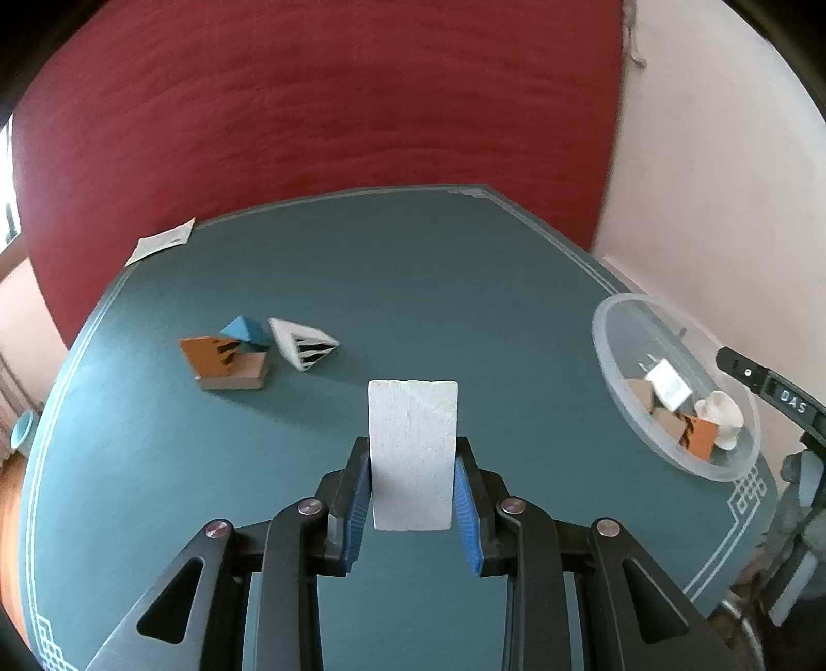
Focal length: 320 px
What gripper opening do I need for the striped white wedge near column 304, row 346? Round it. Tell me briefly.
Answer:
roughly 3cm
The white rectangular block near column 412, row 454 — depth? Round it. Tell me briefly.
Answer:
About 10cm.
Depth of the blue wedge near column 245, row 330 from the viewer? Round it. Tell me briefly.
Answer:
24cm or so.
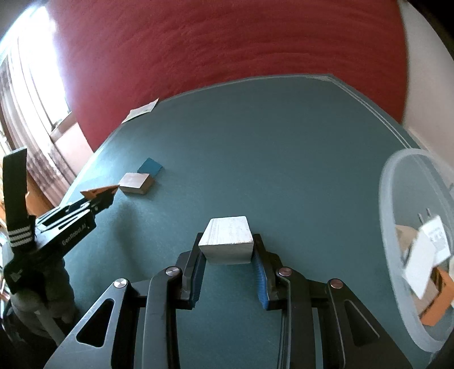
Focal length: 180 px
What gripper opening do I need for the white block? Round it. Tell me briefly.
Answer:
roughly 3cm
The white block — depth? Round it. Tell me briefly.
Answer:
About 10cm.
